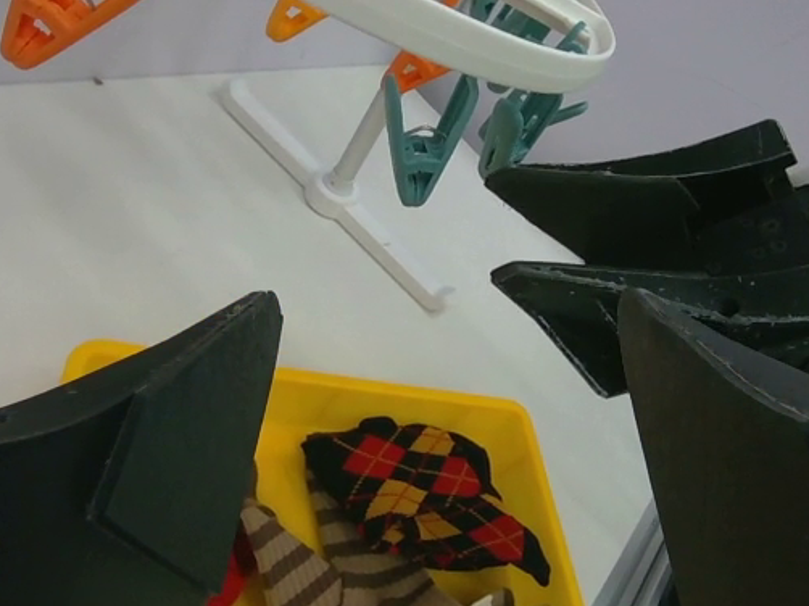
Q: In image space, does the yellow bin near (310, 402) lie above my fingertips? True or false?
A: false
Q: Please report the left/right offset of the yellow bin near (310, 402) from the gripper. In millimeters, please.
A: left: 105 millimeters
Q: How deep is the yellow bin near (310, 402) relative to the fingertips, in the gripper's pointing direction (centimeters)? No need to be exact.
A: 13 centimeters
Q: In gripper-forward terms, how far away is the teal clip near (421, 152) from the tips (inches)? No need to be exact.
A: 4 inches
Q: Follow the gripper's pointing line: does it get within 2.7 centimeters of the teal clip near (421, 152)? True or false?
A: false
